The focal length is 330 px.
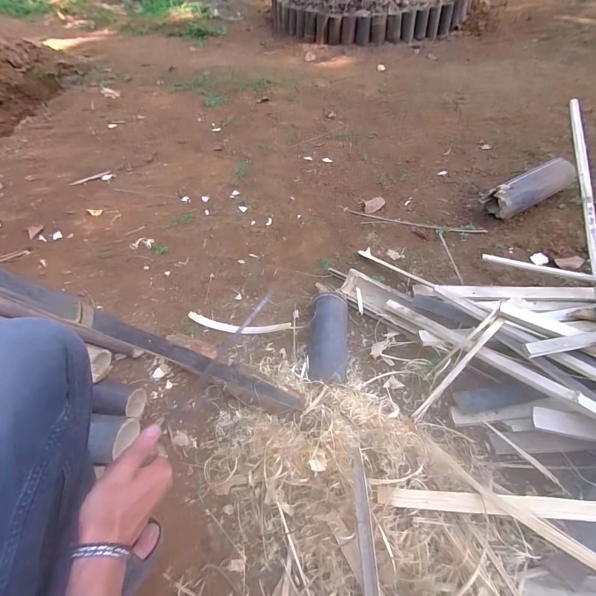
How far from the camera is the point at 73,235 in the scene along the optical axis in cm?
103.9

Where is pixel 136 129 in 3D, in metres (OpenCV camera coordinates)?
(-0.743, -0.778, 1.526)

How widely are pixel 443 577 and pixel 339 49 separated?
2627mm

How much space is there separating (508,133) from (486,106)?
297 millimetres

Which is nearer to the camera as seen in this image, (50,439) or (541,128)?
(50,439)

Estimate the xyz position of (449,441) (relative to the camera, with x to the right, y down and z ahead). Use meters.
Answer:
(0.304, 0.287, 0.661)

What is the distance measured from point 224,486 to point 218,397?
17.2 centimetres

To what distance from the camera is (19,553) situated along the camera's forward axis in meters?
0.33

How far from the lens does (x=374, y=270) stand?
96.4cm

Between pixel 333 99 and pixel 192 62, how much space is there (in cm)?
109.4

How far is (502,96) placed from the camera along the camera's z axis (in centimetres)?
165.7

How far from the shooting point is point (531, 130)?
1409 millimetres

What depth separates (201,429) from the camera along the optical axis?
0.67 meters

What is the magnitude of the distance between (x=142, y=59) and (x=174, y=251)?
6.656 ft

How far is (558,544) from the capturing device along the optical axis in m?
0.49

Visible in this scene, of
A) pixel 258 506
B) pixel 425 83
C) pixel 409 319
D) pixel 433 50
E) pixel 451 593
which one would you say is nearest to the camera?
pixel 451 593

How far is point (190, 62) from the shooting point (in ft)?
7.05

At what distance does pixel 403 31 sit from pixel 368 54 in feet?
0.82

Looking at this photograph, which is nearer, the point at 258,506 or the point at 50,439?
the point at 50,439

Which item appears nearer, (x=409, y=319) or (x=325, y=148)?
(x=409, y=319)

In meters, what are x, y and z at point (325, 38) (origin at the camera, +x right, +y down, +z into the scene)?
(0.182, -1.704, 2.175)

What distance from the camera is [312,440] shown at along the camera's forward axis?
609mm

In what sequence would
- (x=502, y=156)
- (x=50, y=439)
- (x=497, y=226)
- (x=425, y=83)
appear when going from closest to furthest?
(x=50, y=439), (x=497, y=226), (x=502, y=156), (x=425, y=83)
